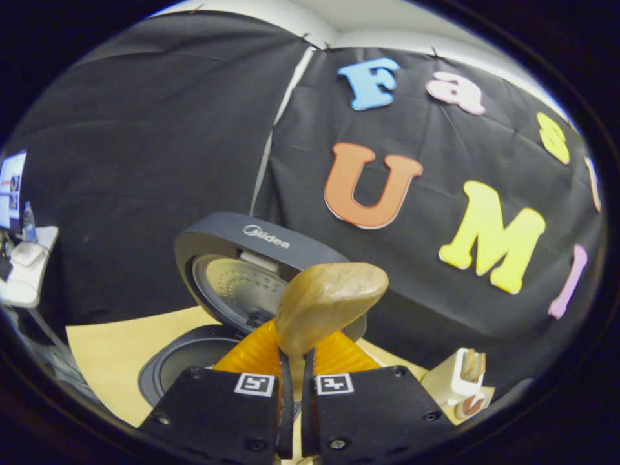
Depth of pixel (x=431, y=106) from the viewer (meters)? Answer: 0.538
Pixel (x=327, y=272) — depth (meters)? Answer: 0.085
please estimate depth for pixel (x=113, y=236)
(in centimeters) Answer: 58.9
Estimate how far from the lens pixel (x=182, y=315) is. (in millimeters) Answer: 546
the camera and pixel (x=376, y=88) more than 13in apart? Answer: Yes.
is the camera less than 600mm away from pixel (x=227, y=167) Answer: No.
